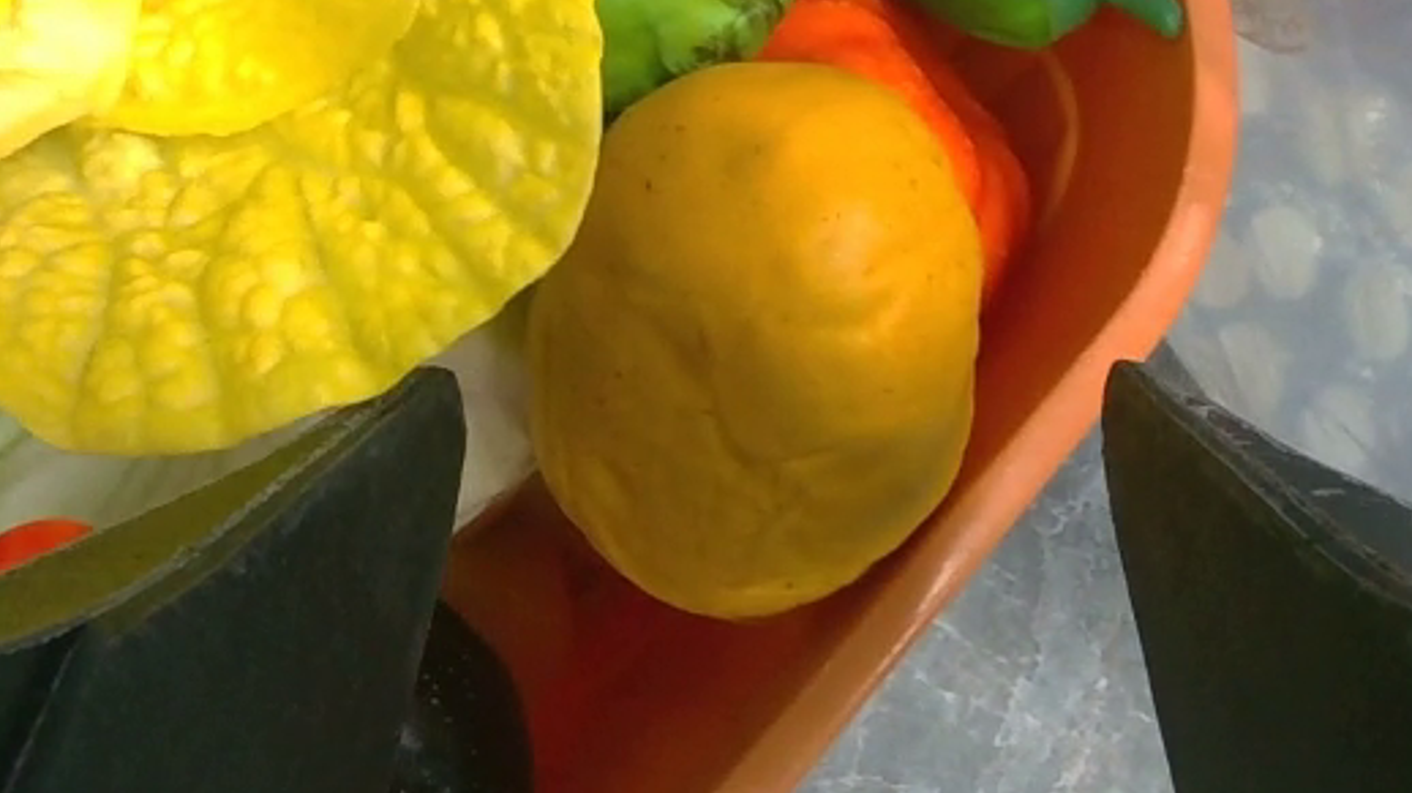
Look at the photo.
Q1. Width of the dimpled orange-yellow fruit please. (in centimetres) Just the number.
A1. 5.7

